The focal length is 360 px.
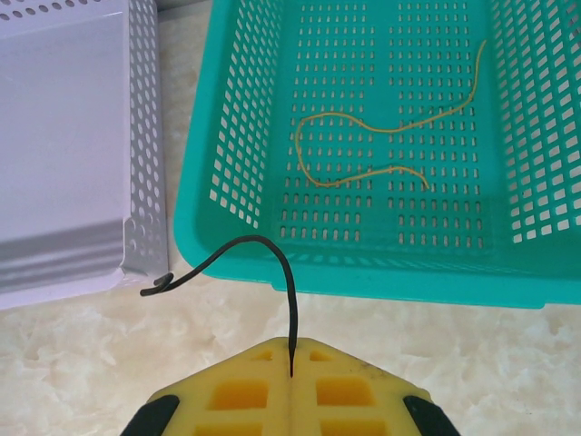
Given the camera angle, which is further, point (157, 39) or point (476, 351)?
point (157, 39)

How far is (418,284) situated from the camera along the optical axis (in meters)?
0.185

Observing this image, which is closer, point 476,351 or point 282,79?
point 476,351

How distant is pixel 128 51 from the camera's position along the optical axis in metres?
0.276

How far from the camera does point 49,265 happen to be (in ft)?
1.049

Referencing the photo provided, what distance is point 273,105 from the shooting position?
0.329m

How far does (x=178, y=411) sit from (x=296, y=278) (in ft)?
0.439

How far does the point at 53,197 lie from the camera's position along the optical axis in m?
0.339

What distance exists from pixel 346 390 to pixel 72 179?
0.358 meters

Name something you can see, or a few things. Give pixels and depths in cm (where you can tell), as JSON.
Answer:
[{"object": "teal basket", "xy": [363, 272], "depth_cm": 18.9}, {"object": "yellow cable", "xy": [390, 131]}]

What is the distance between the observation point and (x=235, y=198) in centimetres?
25.7

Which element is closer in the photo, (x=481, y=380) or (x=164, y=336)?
(x=481, y=380)

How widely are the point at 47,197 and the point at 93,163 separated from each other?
5.4cm

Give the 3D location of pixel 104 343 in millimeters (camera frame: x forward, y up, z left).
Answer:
(297, -102, 156)

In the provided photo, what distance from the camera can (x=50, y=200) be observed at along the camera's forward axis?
0.338 metres

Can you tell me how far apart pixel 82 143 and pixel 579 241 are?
41.7 cm

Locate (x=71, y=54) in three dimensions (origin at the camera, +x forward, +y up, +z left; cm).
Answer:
(38.5, 18.3, 23.9)

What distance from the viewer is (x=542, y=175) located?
0.252m
